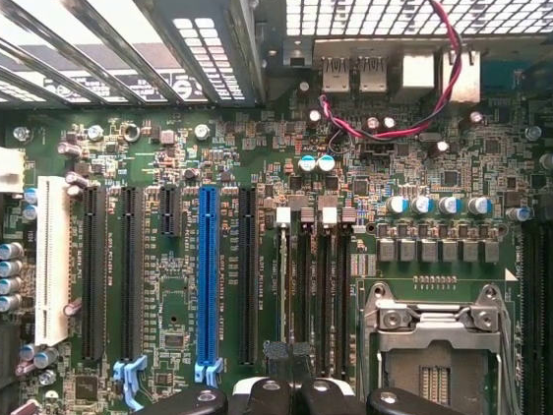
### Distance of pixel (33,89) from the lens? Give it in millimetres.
Around 179 millimetres.

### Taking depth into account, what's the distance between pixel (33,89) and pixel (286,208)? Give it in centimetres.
Roughly 13.2 centimetres.

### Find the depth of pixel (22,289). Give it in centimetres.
It's 20.7 centimetres away.

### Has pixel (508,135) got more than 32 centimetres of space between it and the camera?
No

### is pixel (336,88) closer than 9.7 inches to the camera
Yes

